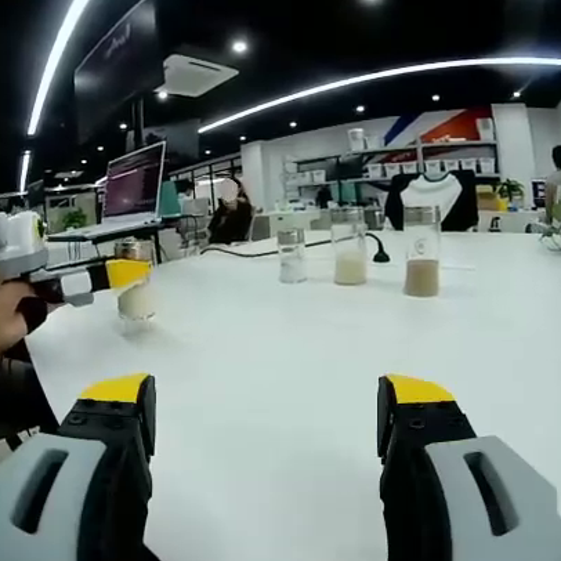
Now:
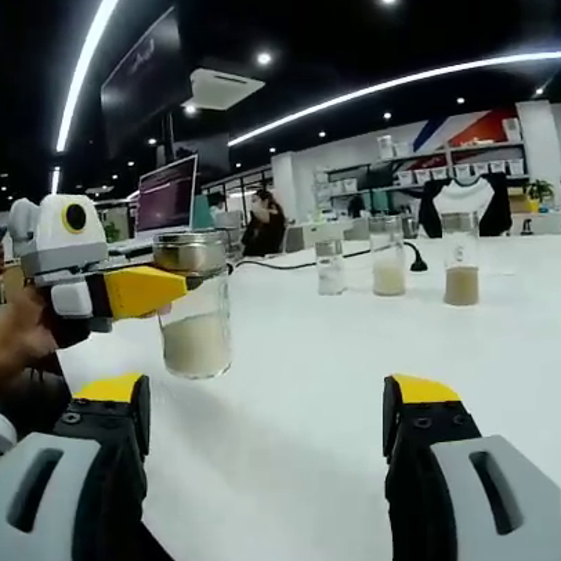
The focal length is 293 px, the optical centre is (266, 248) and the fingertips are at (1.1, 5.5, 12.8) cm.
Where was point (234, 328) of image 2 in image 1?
[196, 314]
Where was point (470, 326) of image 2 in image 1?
[432, 318]
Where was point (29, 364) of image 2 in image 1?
[1, 353]
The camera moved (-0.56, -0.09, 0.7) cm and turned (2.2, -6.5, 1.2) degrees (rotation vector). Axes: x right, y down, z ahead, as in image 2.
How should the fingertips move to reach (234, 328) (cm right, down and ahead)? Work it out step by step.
In image 1: (196, 314)
Lens distortion: small
Without the rotation = (196, 314) rotated by (-2.2, 6.5, -1.2) degrees = (231, 326)
Shift in x = 231 - 234 = -3 px, too small to triangulate
Depth ≈ 37.9 cm
Right of the camera ≈ -4.3 cm
Down from the camera ≈ 10.6 cm
Offset = (right, down, depth) - fingertips = (-4.3, 10.6, 37.9) - (1.1, 5.5, 12.8) = (-5.4, 5.1, 25.1) cm
Between the fingers? no
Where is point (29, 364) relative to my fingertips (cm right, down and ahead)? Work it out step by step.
In image 1: (1, 353)
Lens distortion: too large to triangulate
Depth ≈ 18.5 cm
Right of the camera ≈ -21.5 cm
Down from the camera ≈ 10.5 cm
Offset = (right, down, depth) - fingertips = (-21.5, 10.5, 18.5) - (1.1, 5.5, 12.8) = (-22.6, 5.0, 5.7) cm
Between the fingers? no
